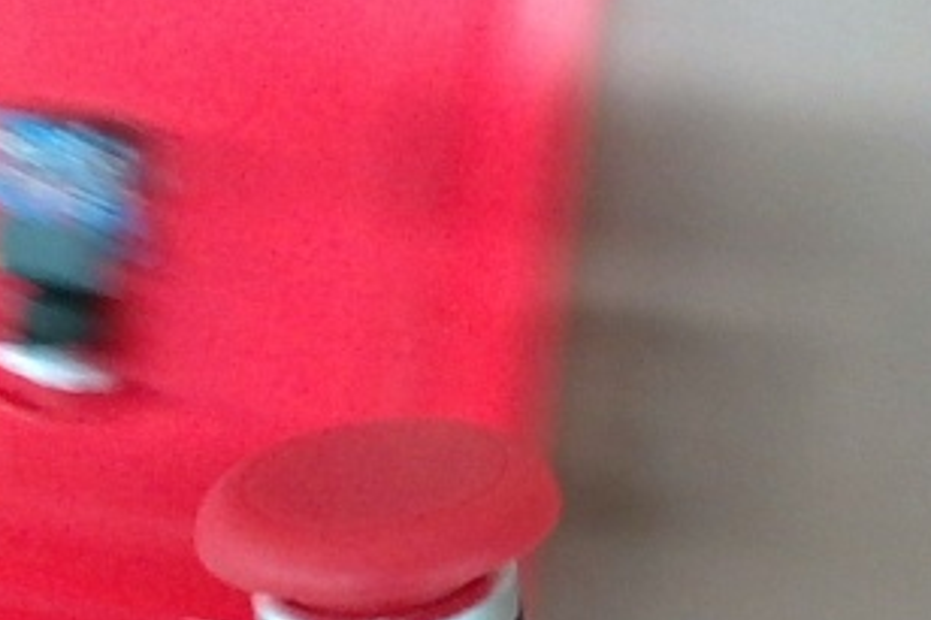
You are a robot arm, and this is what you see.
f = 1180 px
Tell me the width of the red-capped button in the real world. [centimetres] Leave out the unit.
4.3
